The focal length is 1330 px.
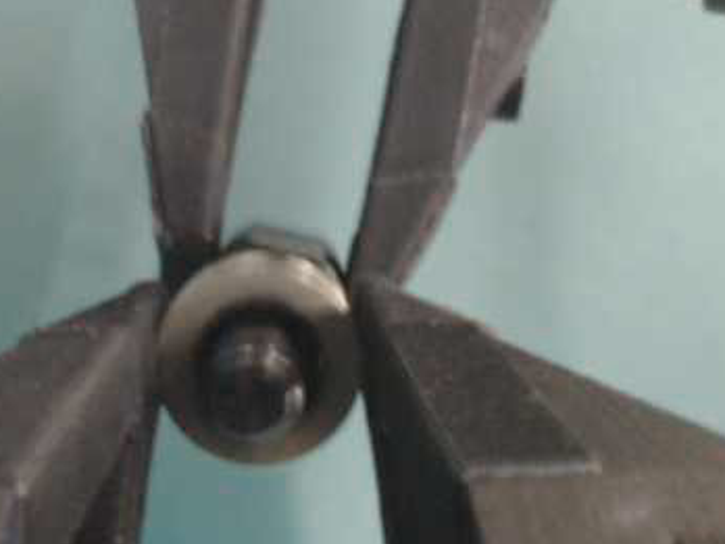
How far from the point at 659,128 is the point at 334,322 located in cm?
15.8

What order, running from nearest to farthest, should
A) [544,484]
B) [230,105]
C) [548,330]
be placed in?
[544,484] → [230,105] → [548,330]

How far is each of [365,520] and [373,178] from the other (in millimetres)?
89

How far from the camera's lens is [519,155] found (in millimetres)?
268

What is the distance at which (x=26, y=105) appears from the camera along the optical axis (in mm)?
237

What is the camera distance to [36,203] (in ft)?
0.738

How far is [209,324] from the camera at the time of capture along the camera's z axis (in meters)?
0.147

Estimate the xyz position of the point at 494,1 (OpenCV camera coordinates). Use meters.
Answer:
(0.013, -0.026, 0.130)

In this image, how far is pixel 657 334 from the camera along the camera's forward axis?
249 mm

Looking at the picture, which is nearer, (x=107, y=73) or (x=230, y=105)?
(x=230, y=105)

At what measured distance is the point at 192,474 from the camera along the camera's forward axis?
0.202 meters

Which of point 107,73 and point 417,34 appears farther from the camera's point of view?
point 107,73

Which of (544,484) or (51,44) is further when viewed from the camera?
(51,44)

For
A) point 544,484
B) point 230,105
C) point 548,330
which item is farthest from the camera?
point 548,330

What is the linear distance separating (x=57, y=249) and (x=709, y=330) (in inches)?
4.82

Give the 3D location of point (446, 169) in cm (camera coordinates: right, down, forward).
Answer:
(0.8, -1.0, 13.0)

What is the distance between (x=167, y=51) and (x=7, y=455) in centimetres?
5.3

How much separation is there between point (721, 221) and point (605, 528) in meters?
0.207

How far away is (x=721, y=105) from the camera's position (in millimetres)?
297

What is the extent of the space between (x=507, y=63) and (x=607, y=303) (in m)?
0.127

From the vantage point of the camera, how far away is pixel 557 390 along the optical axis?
10.1cm

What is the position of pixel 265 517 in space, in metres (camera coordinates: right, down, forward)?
(-0.015, 0.037, 0.201)

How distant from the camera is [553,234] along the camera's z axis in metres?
0.257
